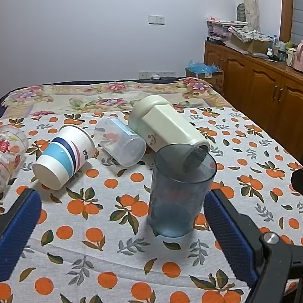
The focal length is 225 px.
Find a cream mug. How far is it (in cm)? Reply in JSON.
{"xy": [167, 125], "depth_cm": 34.5}
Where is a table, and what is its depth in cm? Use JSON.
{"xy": [88, 252], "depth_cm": 22.6}
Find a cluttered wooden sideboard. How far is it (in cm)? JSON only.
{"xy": [289, 91], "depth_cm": 123.4}
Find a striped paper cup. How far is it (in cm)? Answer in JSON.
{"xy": [64, 157], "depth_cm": 30.2}
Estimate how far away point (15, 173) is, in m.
0.337
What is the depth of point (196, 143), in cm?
31.2
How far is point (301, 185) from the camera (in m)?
0.131
